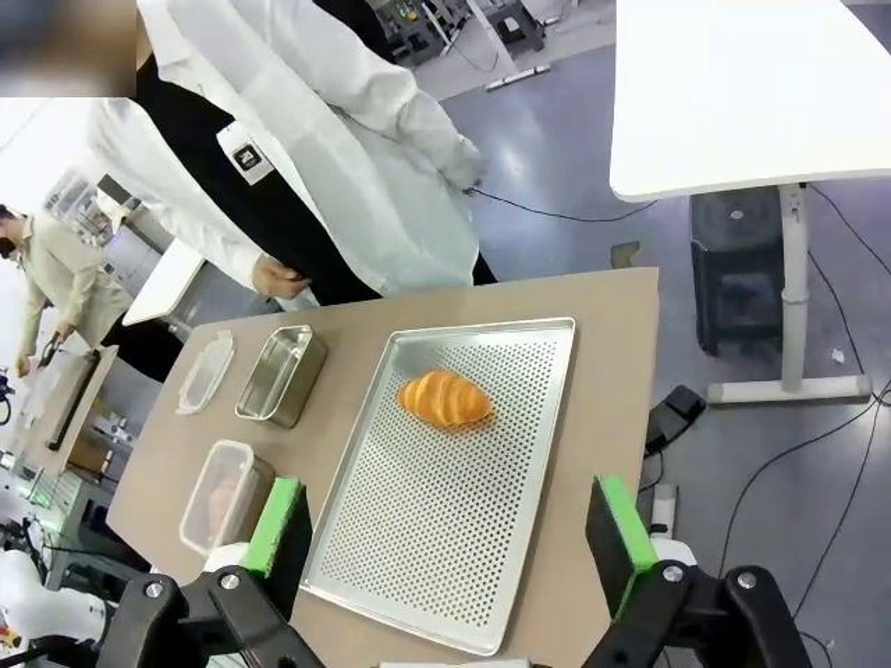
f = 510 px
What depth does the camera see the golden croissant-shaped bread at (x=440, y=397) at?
~61.5 cm.
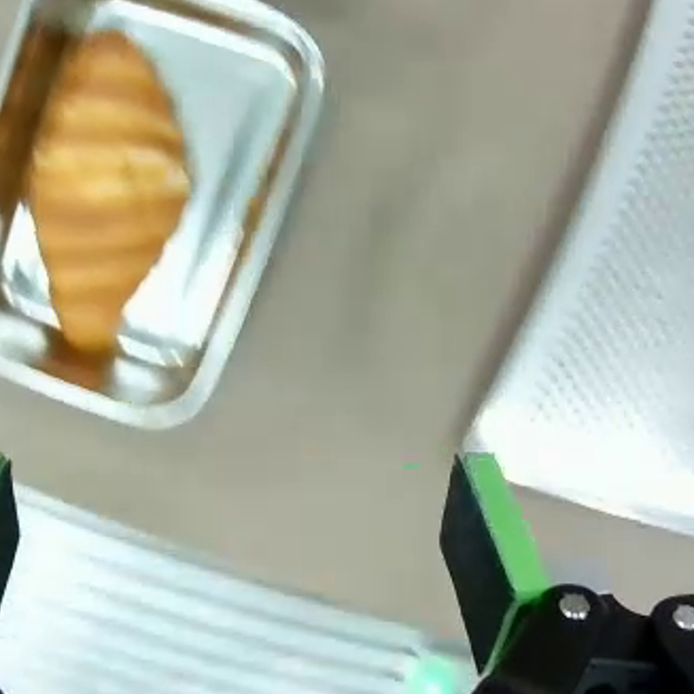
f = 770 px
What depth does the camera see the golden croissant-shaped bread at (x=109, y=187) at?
~32.2 cm.
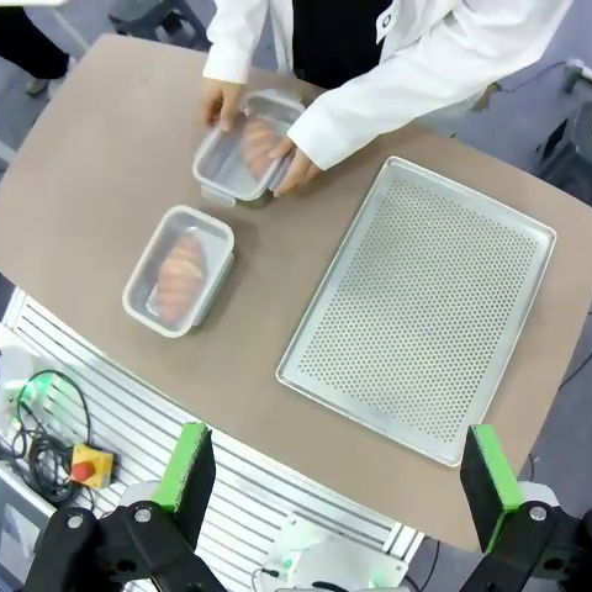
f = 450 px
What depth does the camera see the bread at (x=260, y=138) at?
~71.8 cm.
